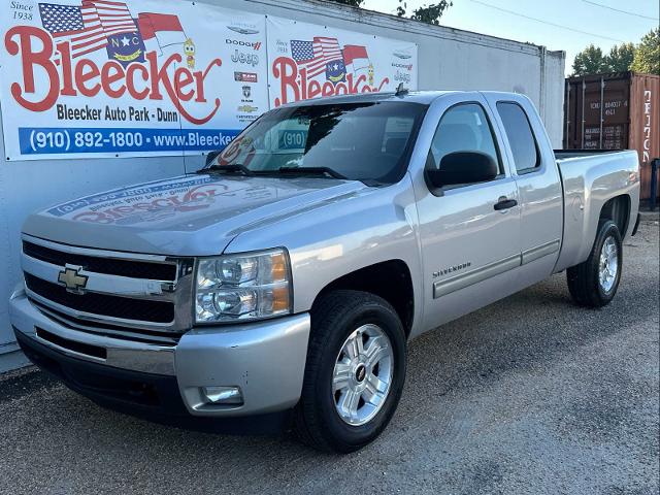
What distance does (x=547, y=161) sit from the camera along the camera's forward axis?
16.9 ft

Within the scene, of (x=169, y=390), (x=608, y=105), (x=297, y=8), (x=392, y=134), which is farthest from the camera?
(x=608, y=105)

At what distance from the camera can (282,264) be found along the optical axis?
9.62 ft

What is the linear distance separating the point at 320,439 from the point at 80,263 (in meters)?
1.42

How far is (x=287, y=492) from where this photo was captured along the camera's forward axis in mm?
3096

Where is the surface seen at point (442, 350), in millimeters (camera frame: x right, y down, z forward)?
(858, 780, 5031)

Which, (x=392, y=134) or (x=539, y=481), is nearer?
(x=539, y=481)

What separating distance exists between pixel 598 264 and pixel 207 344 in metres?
4.35

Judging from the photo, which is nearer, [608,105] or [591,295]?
[591,295]

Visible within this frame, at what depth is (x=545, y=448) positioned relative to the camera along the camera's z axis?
3.50m

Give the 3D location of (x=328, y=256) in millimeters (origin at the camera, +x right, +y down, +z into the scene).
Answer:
(-7, 42, 3141)

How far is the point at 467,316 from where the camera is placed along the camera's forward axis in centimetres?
592

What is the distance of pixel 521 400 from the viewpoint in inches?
161

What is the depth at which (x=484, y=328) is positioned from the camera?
559 centimetres

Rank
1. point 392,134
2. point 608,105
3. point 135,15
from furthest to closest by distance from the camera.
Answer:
point 608,105 → point 135,15 → point 392,134

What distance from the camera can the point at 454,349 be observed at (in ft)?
16.6

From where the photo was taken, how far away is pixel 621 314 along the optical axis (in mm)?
6031

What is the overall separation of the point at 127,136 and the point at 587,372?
157 inches

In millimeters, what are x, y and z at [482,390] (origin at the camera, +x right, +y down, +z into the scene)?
(982, 922, 4273)

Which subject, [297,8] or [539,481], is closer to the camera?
[539,481]

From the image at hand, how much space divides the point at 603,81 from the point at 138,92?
10.9 metres

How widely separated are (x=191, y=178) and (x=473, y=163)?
5.98ft

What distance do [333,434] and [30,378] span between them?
2574mm
